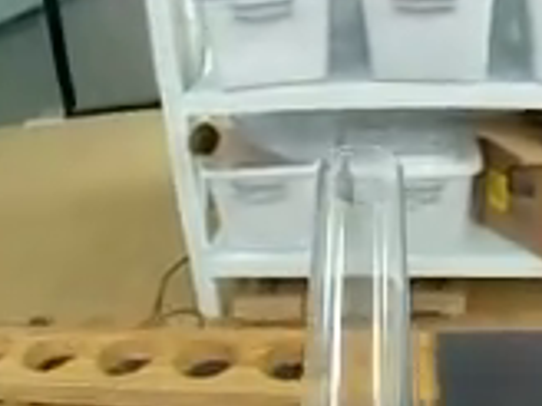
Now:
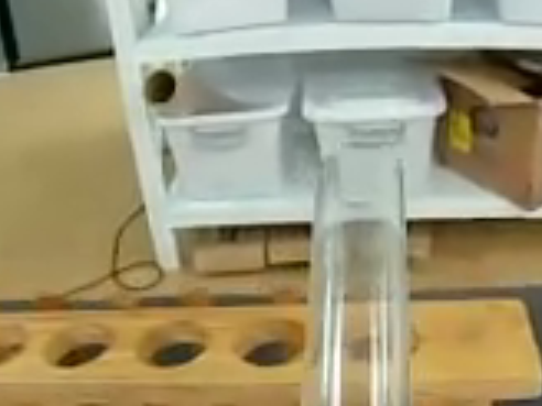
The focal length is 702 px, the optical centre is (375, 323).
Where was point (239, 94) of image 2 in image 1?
[282, 148]
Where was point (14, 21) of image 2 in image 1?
[71, 68]
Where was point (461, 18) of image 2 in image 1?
[496, 78]
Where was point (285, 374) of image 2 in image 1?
[210, 385]
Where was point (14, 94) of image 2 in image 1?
[69, 139]
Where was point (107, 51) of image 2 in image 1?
[156, 102]
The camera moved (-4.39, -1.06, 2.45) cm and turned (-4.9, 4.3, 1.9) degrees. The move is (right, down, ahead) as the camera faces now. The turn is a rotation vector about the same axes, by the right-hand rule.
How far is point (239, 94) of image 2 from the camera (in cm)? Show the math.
In image 1: (282, 148)
Lens distortion: too large to triangulate
Depth ≈ 153.3 cm
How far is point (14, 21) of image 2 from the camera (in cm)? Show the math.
In image 1: (71, 68)
Lens distortion: too large to triangulate
Depth ≈ 290.4 cm
